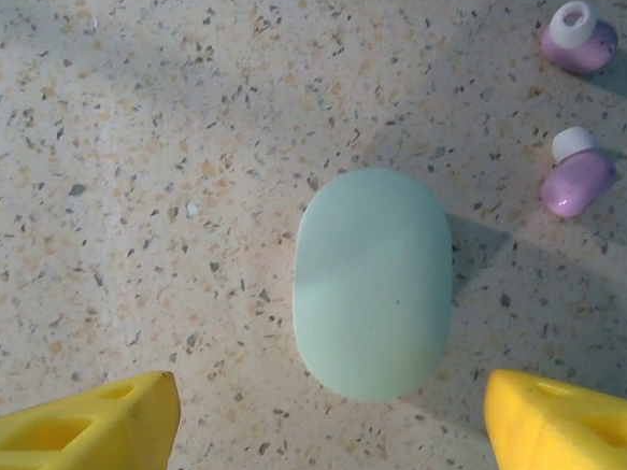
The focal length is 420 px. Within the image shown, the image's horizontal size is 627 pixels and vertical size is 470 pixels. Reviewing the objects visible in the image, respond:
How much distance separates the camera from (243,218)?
131mm

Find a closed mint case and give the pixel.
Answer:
(373, 283)

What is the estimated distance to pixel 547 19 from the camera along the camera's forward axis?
0.446 feet

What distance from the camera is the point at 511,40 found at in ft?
0.445

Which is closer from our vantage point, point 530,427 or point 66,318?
point 530,427

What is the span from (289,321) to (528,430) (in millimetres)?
72

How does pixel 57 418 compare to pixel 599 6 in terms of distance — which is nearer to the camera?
pixel 57 418

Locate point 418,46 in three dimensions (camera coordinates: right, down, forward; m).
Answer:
(0.034, -0.061, 0.135)

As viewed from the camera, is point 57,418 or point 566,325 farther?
point 566,325

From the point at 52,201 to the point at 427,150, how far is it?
11.8cm

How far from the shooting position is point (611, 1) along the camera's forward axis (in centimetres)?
13.7

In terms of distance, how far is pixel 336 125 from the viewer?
133 millimetres

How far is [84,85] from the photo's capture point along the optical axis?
0.134m

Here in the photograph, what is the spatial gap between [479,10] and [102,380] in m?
0.167

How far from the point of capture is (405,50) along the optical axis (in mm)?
135

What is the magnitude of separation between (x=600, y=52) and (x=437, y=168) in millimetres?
59

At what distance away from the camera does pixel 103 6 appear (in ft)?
0.444

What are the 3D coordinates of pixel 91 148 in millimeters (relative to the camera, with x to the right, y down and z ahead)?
(-69, -27, 132)
